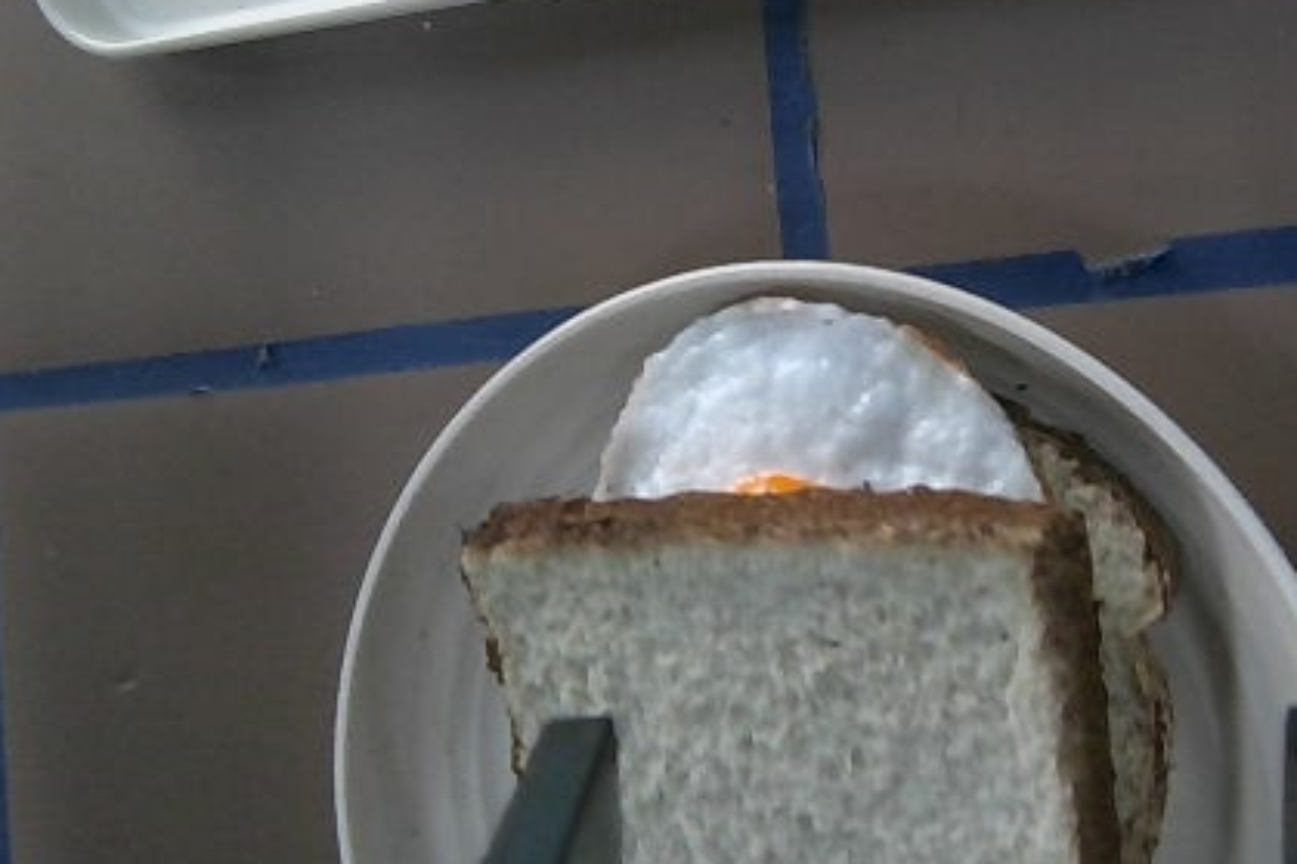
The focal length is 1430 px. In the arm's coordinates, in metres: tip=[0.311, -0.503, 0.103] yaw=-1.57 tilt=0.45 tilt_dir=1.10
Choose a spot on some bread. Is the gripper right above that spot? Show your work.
Bread: at (803, 716)
Where the gripper would land: (1076, 684)
Error right in the image ~ -0.046 m
Error up in the image ~ -0.008 m
Image right, in the arm's axes = (cos(yaw), sin(yaw)) = (cos(-1.57), sin(-1.57)) = (0.001, -1.000)
Image up, in the arm's axes = (-sin(yaw), cos(yaw)) = (1.000, 0.001)
Move = error right * image right + error up * image up = -0.046 * (0.001, -1.000) + (-0.008) * (1.000, 0.001) = (-0.008, 0.046) m
New position = tip + move = (0.311, -0.503) + (-0.008, 0.046) = (0.303, -0.457) m
Distance to move = sqrt((-0.008)**2 + 0.046**2) = 0.047 m
Lined up (within 0.02 m)? 0.047 >= 0.02, so no
